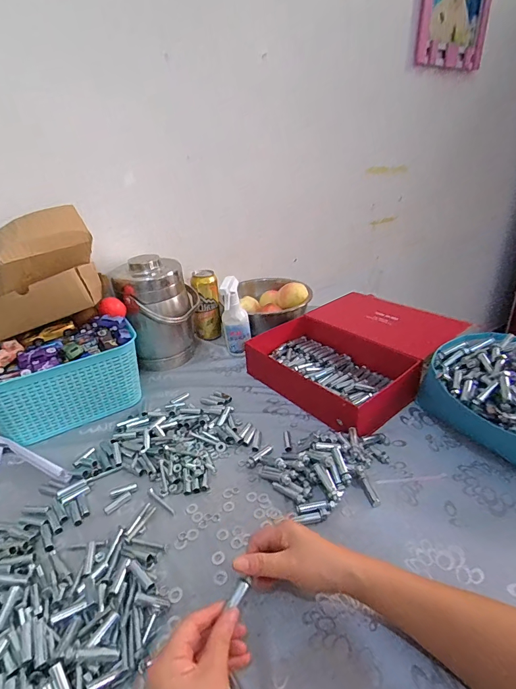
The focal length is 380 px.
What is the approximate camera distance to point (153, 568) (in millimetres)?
456

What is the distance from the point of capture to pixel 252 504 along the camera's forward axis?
52.9 cm

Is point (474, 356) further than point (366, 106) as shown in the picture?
No

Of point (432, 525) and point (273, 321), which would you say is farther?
point (273, 321)

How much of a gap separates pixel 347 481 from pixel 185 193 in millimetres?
783

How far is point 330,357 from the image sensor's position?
80.3cm

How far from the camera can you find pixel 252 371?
0.807 metres

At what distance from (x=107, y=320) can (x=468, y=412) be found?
62.9cm

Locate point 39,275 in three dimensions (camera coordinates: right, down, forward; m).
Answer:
(-0.371, -0.117, 0.639)

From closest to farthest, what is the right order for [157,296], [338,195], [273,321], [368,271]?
[157,296]
[273,321]
[338,195]
[368,271]

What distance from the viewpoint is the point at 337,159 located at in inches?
49.79

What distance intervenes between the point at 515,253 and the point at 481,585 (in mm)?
1896

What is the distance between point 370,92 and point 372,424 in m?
1.056

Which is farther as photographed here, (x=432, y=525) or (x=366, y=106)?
(x=366, y=106)

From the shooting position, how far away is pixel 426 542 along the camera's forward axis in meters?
0.460

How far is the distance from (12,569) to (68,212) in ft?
1.822

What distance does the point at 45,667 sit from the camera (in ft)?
1.176

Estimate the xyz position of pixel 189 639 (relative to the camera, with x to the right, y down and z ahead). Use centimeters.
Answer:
(-5.9, 25.4, 32.4)

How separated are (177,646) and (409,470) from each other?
0.387m

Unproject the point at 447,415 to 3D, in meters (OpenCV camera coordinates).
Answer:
(0.314, 0.117, 0.625)

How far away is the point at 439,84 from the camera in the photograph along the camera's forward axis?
1233 millimetres

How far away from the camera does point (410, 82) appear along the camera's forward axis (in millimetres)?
1181

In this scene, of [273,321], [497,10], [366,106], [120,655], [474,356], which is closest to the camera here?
[120,655]
